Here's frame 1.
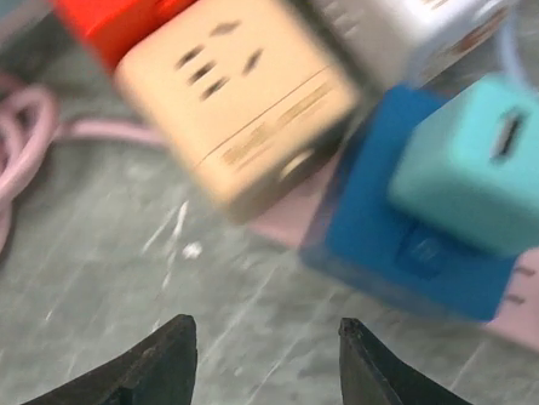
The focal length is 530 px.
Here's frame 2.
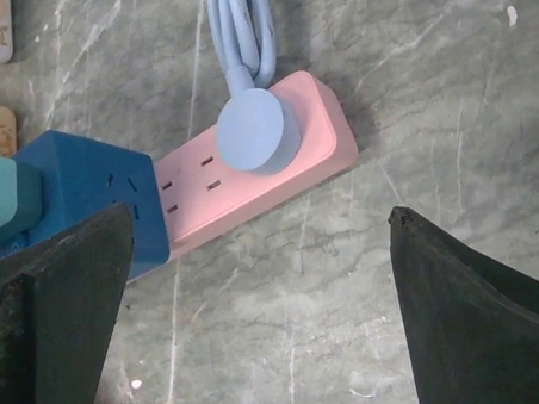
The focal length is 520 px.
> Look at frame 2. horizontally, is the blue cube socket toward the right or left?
left
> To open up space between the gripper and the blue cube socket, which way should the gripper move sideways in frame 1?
left
